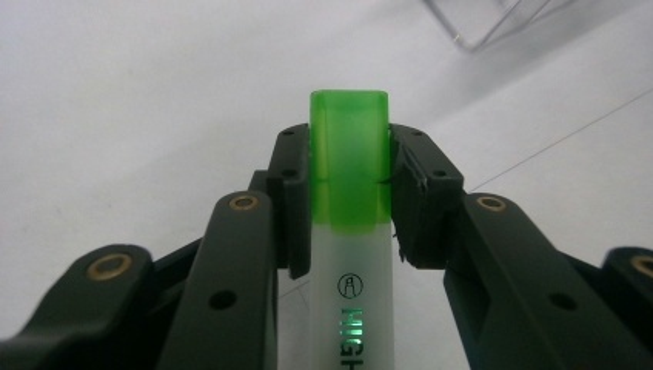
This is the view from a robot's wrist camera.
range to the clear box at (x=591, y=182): No clear box in view.
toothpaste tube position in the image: Not found.
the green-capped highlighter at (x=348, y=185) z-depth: 9.9 centimetres.
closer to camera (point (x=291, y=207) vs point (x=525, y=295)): Point (x=525, y=295).
